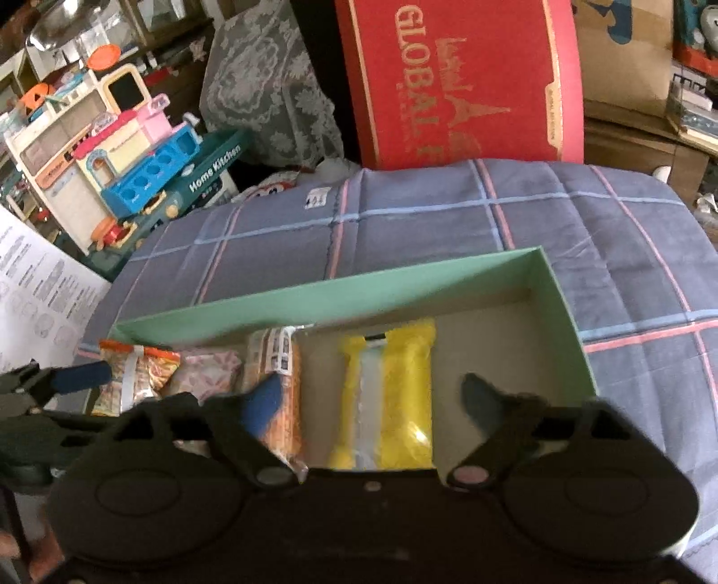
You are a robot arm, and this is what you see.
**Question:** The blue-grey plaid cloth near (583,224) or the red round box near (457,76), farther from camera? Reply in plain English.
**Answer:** the red round box

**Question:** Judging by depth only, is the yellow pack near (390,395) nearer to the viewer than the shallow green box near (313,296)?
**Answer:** Yes.

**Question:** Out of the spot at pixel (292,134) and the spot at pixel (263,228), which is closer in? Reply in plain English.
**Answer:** The closer one is the spot at pixel (263,228).

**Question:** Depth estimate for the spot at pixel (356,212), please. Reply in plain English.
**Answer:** Roughly 35.1 cm from the viewpoint.

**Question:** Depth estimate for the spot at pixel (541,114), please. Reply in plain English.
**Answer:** I'd estimate 36.3 cm.

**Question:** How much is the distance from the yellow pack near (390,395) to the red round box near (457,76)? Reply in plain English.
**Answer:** Straight line: 41.2 cm.

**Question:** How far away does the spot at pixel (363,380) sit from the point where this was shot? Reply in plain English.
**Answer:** The depth is 20.7 cm.

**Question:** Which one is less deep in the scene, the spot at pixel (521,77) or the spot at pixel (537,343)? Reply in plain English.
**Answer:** The closer one is the spot at pixel (537,343).

